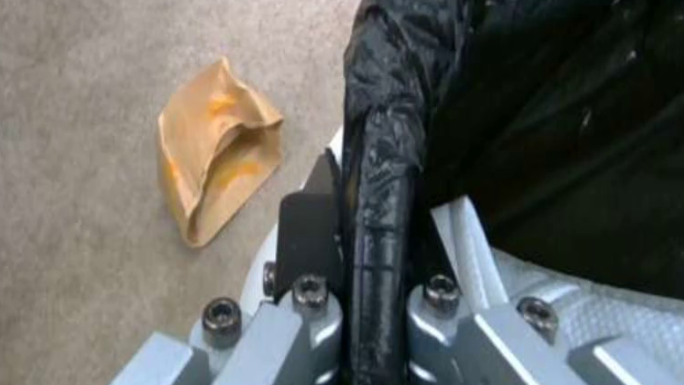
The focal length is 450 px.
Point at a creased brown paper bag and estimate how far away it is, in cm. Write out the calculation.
Location: (217, 142)
Edges: (163, 107), (250, 194)
Apparent size = sqrt((250 - 163)^2 + (194 - 107)^2) = 123 px
Real size: about 13.3 cm
Distance = focal length * real size / apparent size = 450 * 13.3 / 123 = 48.7 cm
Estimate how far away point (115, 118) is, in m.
0.559
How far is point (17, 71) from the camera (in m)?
0.556
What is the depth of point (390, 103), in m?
0.110
